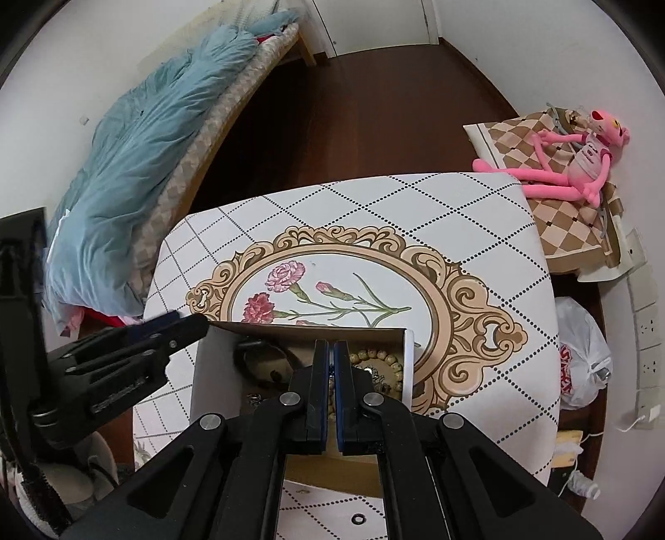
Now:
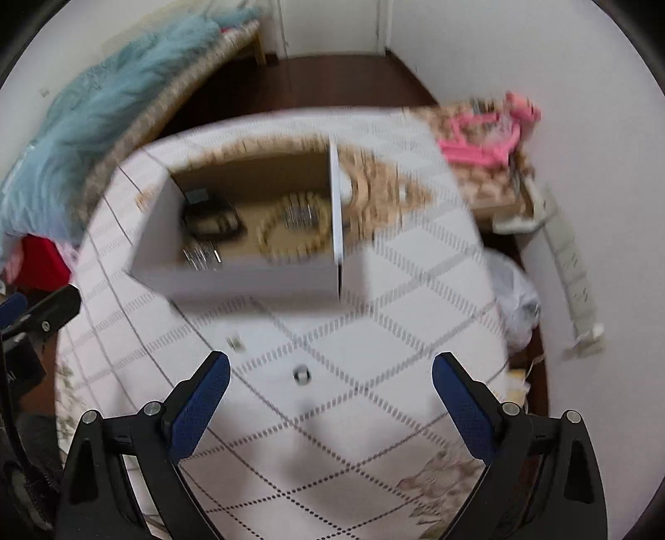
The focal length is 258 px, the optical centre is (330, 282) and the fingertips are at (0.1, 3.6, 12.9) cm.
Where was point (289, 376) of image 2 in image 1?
[347, 516]
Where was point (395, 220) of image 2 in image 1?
[475, 378]
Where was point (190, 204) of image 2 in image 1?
[244, 348]
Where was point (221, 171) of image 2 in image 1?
[276, 330]
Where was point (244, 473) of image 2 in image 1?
out of view
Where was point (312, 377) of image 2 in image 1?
[368, 520]
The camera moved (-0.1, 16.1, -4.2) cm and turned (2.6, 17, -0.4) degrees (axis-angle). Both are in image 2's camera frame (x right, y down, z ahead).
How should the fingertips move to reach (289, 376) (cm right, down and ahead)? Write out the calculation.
Same point in image 1: (347, 516)
Lens distortion: too large to triangulate
Depth by eye ~ 20.2 cm
Right of the camera ~ -3.4 cm
Down from the camera ~ 7.8 cm
From the fingertips = (right, down, depth) - fingertips = (-3.4, 7.8, 20.2) - (0.1, 3.6, 12.9) = (-3.5, 4.2, 7.3) cm
Between the fingers? no
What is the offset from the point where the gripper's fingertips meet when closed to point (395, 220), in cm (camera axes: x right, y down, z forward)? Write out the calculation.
Same point in image 1: (475, 378)
Lens distortion: too large to triangulate
Depth by eye ~ 25.9 cm
Right of the camera ~ 6.9 cm
Down from the camera ~ -6.5 cm
From the fingertips = (right, down, depth) - fingertips = (6.9, -6.5, 25.9) - (0.1, 3.6, 12.9) = (6.8, -10.1, 13.0) cm
Between the fingers? no
